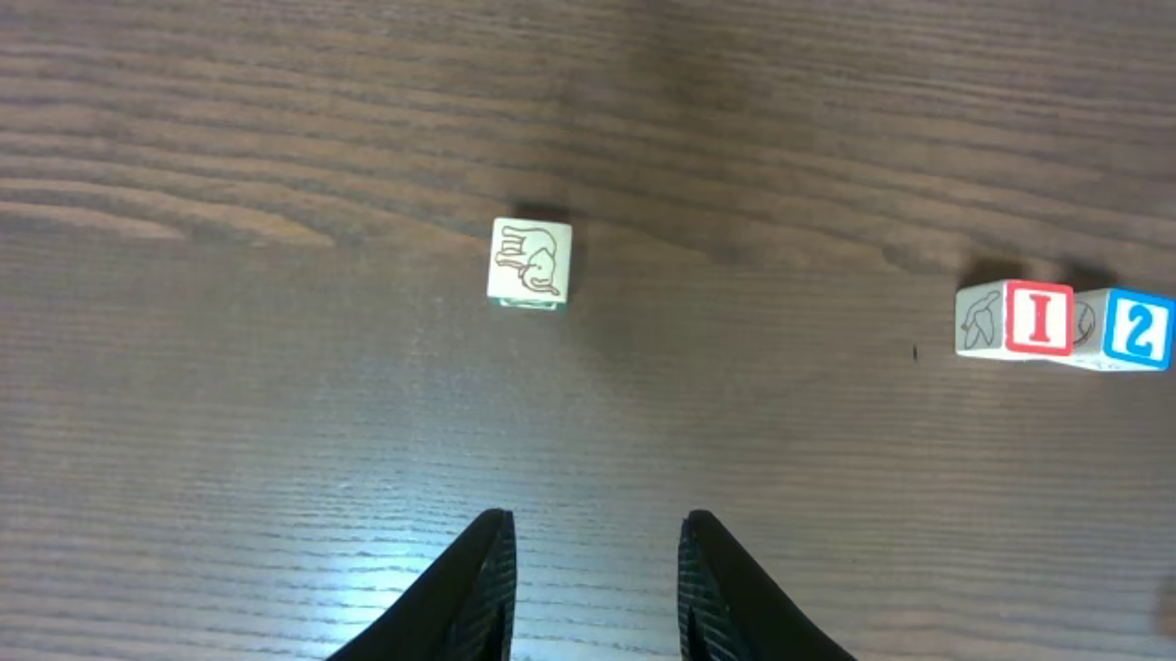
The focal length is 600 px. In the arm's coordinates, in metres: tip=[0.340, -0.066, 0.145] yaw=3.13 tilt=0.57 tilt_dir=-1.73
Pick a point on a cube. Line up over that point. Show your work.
Cube: at (1125, 318)
Where the gripper would land: (554, 452)
Error right in the picture ≈ 0.228 m
Error up in the picture ≈ 0.056 m
Picture right, in the arm's axes = (cos(yaw), sin(yaw)) = (cos(3.13), sin(3.13)) = (-1.000, 0.012)
Picture up, in the arm's axes = (-sin(yaw), cos(yaw)) = (-0.012, -1.000)
Move = error right · picture right + error up · picture up = 0.228 · (-1.000, 0.012) + 0.056 · (-0.012, -1.000) = (-0.229, -0.053) m
Target = tip + move = (0.340, -0.066) + (-0.229, -0.053) = (0.111, -0.119) m
Length of the move = √((-0.229)² + (-0.053)²) = 0.235 m
Already lined up (within 0.02 m)? 0.235 ≥ 0.02, so no
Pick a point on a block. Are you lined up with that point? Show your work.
Block: at (533, 245)
Where the gripper would land: (554, 452)
Error right in the picture ≈ -0.010 m
Error up in the picture ≈ 0.080 m
Picture right, in the arm's axes = (cos(yaw), sin(yaw)) = (cos(3.13), sin(3.13)) = (-1.000, 0.012)
Picture up, in the arm's axes = (-sin(yaw), cos(yaw)) = (-0.012, -1.000)
Move = error right · picture right + error up · picture up = -0.010 · (-1.000, 0.012) + 0.080 · (-0.012, -1.000) = (0.009, -0.080) m
Target = tip + move = (0.340, -0.066) + (0.009, -0.080) = (0.349, -0.146) m
Length of the move = √(0.009² + (-0.080)²) = 0.081 m
Lined up (within 0.02 m)? 0.081 ≥ 0.02, so no
